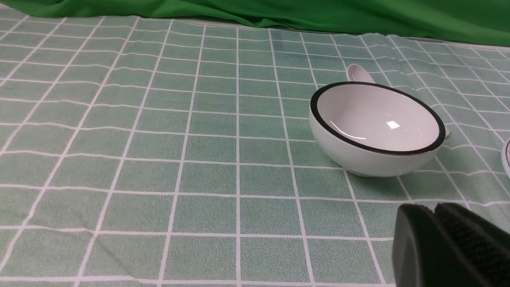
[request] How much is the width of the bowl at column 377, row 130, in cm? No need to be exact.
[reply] 11 cm
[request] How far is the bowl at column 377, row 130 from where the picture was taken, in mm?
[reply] 371 mm
